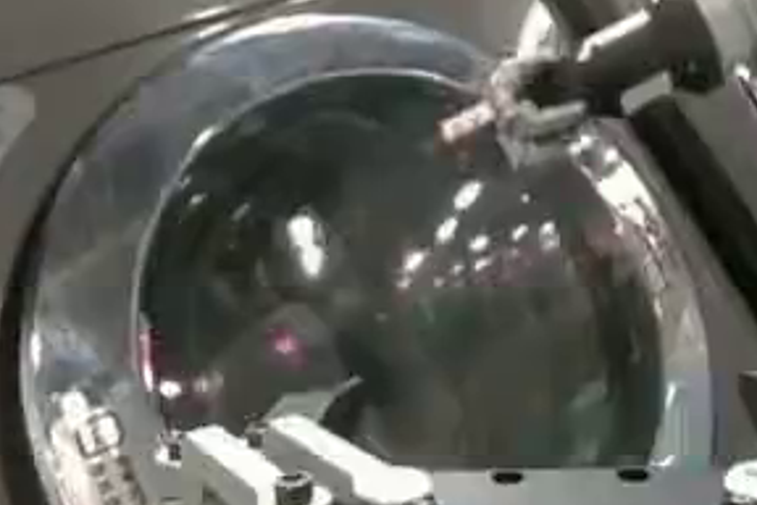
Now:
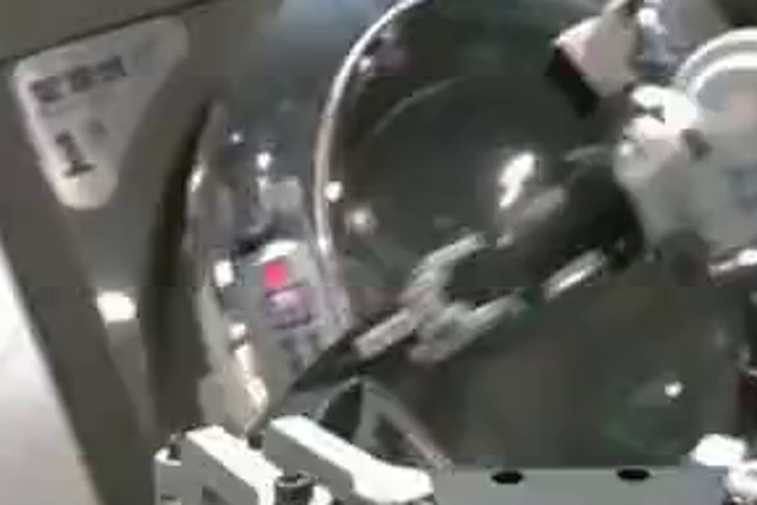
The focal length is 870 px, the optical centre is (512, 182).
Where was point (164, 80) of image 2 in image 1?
[10, 149]
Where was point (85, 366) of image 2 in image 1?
out of view
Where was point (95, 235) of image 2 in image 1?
out of view
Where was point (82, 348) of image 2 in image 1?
out of view
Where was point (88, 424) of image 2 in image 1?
out of view
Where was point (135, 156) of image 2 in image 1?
out of view
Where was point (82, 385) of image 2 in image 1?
out of view
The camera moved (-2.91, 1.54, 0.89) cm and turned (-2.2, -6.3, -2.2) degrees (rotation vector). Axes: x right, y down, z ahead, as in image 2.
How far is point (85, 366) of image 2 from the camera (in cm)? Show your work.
In image 1: out of view, so can't triangulate
Depth ≈ 57.9 cm
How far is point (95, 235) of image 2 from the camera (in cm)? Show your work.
In image 1: out of view, so can't triangulate
Depth ≈ 59.7 cm
